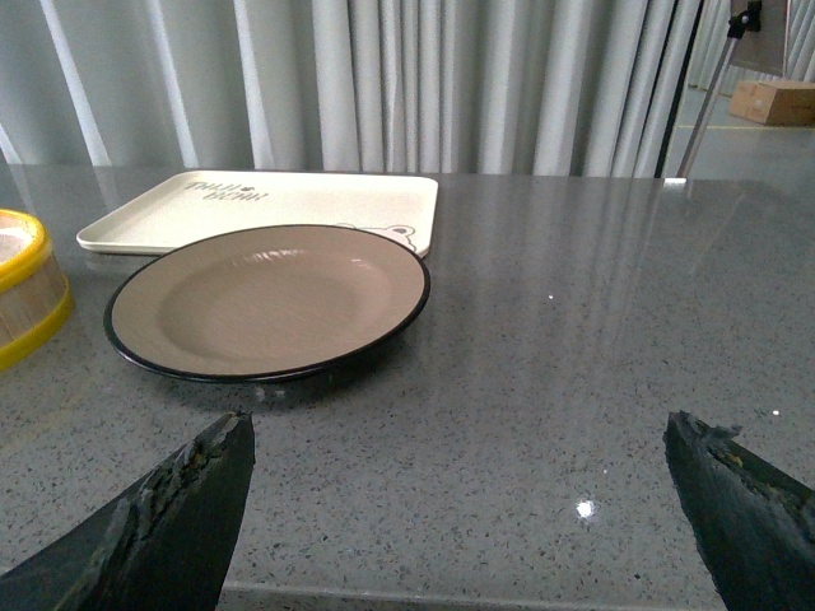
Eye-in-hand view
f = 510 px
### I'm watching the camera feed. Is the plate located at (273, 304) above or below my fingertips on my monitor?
above

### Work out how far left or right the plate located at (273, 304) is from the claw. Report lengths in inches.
left: 4.5 inches

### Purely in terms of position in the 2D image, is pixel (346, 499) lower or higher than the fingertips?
lower

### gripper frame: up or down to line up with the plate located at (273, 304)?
down

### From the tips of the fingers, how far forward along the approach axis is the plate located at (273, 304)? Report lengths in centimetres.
26.8 centimetres

